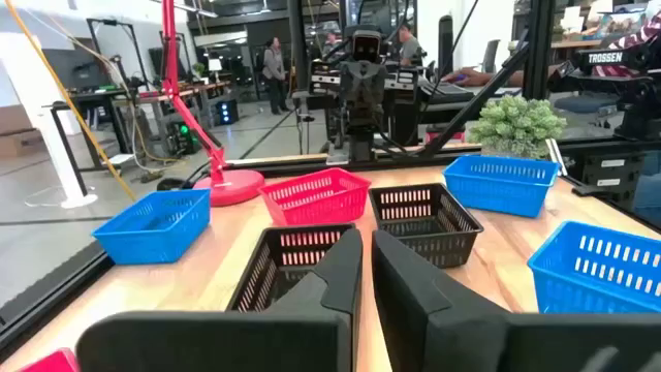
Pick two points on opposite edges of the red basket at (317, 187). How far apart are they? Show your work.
Real span ≈ 15.3 cm
Opposite edges: (265, 199), (367, 194)
Apparent span = √((367 − 265)² + (199 − 194)²) = 102 px
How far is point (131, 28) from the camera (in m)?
4.026
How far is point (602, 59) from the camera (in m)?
0.749
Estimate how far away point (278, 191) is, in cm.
55.4
